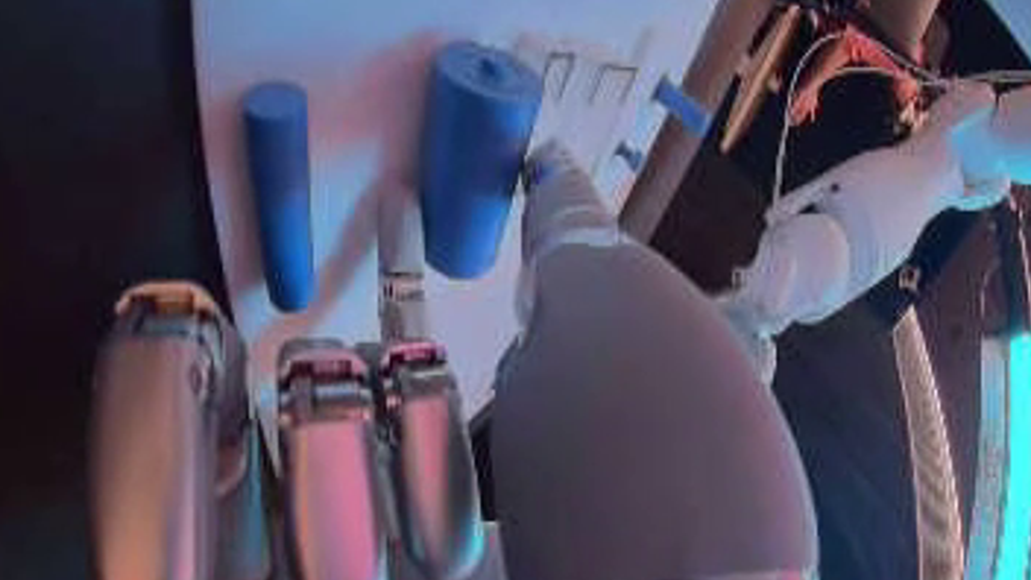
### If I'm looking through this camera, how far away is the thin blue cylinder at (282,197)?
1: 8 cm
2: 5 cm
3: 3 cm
1

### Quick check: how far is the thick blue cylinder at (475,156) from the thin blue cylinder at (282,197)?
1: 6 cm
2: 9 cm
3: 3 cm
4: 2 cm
1

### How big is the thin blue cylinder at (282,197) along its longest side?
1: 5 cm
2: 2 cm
1

